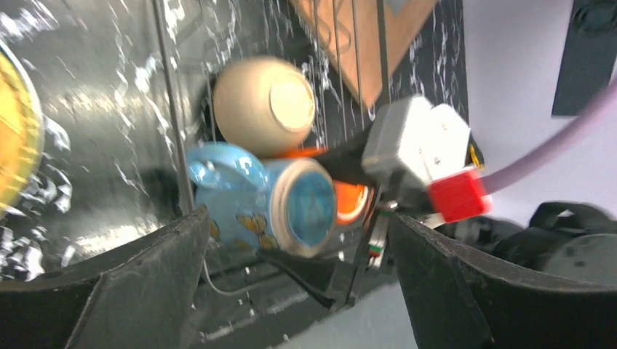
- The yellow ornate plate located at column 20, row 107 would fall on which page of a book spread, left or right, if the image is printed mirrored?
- Right
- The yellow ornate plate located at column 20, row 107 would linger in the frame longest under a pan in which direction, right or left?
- Left
